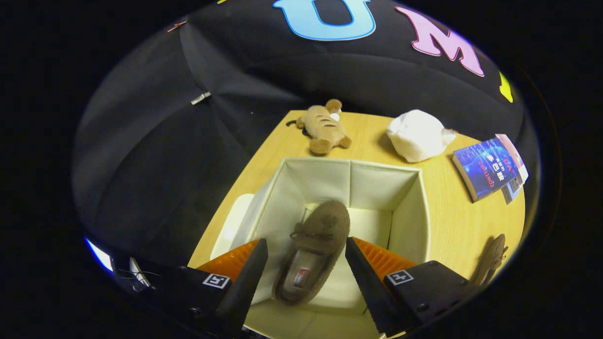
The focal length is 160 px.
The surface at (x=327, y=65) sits 18.6 in from the camera.
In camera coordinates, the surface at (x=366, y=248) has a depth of 4.4 in.
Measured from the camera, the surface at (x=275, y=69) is 21.9 in away.
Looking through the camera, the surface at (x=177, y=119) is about 21.8 in away.
